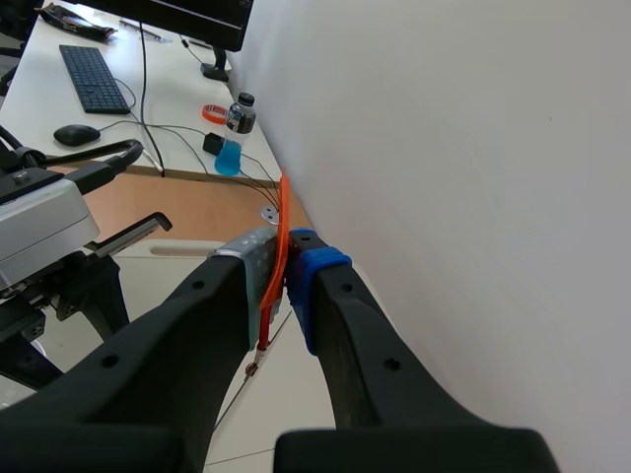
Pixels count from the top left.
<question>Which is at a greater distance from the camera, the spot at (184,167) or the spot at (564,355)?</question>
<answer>Farther: the spot at (184,167)</answer>
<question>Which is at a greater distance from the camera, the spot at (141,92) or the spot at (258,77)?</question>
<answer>Farther: the spot at (258,77)</answer>
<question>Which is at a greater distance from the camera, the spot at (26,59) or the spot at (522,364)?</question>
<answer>Farther: the spot at (26,59)</answer>
